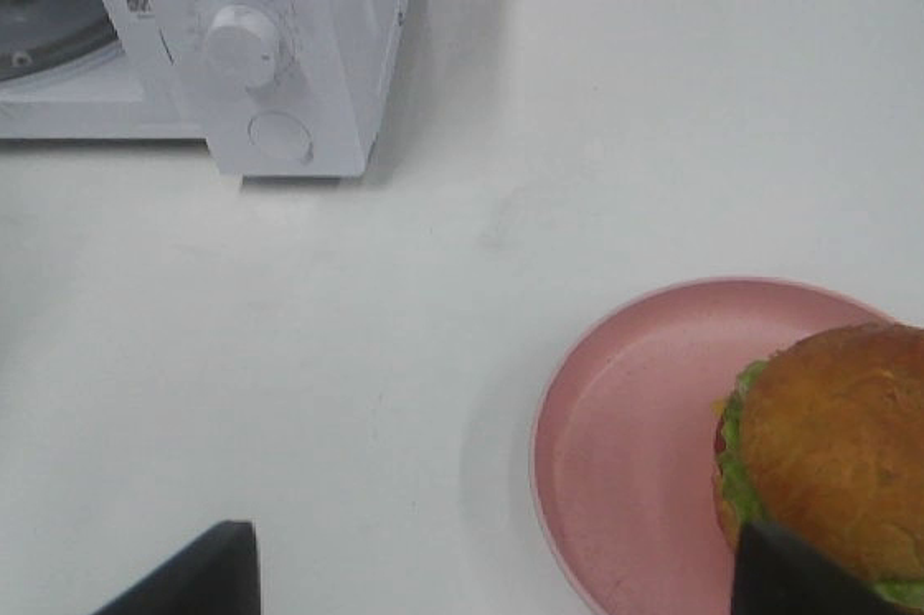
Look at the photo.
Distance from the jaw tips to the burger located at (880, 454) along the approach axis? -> 15.3 centimetres
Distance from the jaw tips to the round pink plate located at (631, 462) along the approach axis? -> 24.8 centimetres
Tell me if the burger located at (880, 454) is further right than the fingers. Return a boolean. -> True
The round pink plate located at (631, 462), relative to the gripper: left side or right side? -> Right
